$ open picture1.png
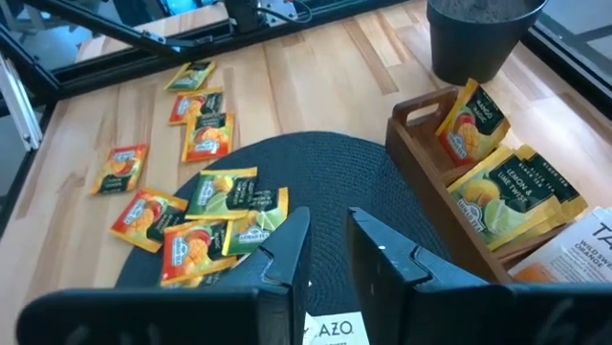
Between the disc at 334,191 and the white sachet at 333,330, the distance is 14cm.
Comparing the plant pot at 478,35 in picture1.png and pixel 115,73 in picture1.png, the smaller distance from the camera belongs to the plant pot at 478,35 in picture1.png.
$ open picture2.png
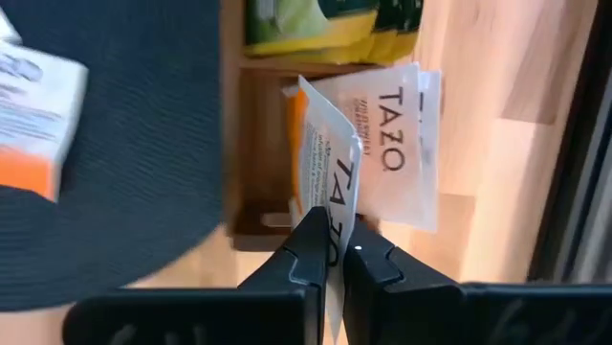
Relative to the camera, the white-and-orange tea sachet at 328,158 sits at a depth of 10cm.
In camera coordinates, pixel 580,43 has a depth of 20cm.
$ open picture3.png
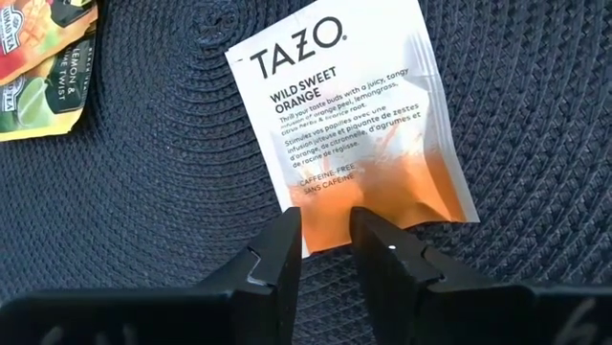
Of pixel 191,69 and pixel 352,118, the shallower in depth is pixel 352,118.
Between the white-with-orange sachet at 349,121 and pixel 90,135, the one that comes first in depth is the white-with-orange sachet at 349,121.
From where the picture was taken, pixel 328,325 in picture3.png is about 11cm away.
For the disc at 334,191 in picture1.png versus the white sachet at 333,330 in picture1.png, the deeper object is the disc.
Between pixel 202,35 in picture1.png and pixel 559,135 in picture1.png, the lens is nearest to pixel 559,135 in picture1.png.
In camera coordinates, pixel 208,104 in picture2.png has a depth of 19cm.
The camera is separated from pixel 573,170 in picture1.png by 31cm.
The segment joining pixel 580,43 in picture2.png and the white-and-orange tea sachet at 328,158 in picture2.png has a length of 22cm.
